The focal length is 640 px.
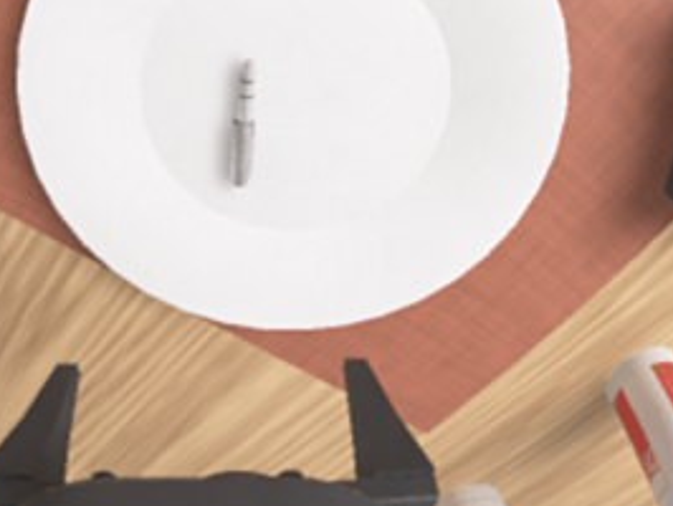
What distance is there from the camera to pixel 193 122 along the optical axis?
286 millimetres

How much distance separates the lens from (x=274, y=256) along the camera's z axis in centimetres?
32.8

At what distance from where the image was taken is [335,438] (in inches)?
16.95

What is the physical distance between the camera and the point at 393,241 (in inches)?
12.95

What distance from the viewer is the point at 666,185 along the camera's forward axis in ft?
1.104

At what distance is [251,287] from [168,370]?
9.3 centimetres

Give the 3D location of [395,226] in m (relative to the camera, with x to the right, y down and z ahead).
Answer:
(0.030, -0.014, 0.326)

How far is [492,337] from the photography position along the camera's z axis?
38.9cm

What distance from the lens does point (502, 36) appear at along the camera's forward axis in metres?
0.270

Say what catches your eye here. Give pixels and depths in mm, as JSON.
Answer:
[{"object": "plate", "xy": [347, 56], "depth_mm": 277}, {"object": "plug", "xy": [244, 127], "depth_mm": 280}]

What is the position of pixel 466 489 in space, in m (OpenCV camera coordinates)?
(0.108, 0.185, 0.478)

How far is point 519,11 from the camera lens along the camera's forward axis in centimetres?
26.1
